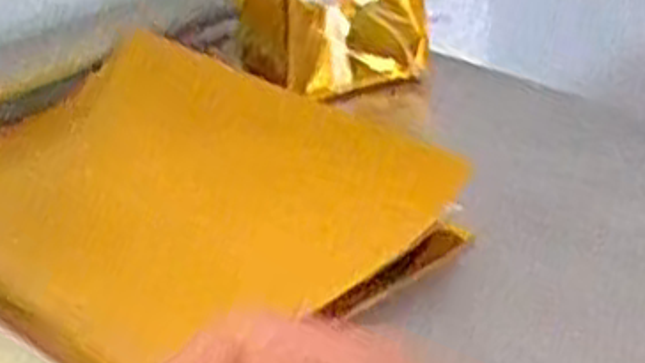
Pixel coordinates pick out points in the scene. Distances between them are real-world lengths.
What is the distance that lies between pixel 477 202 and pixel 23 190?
0.27m

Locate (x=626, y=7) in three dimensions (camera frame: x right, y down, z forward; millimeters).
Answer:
(248, -142, 976)

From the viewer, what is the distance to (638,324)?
0.55 metres

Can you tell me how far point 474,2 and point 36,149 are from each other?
1.743 ft

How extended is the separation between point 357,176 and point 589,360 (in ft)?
0.45

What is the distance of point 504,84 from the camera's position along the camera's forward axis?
26.04 inches

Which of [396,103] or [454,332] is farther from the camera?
[396,103]

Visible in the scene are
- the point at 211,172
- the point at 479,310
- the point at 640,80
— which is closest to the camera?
the point at 479,310

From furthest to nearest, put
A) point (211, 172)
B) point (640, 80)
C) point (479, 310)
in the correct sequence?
point (640, 80) > point (211, 172) > point (479, 310)

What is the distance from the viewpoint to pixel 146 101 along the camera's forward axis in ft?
2.08

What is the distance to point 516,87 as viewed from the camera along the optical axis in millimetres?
662

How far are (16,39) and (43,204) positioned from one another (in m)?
0.09

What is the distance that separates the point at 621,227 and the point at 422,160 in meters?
0.10

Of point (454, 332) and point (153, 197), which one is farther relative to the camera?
point (153, 197)

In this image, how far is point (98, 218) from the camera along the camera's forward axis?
65.5cm

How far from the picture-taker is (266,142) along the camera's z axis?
0.60m

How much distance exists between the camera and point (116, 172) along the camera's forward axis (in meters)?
0.65

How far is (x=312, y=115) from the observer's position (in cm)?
57.5

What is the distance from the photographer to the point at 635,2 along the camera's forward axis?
968mm

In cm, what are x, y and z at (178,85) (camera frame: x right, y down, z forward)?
(-7.5, -5.0, 62.6)

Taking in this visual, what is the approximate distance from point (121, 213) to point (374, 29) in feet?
0.56

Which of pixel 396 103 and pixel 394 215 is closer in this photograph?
pixel 394 215

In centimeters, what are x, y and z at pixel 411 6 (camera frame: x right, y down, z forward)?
(4.9, -9.6, 65.8)
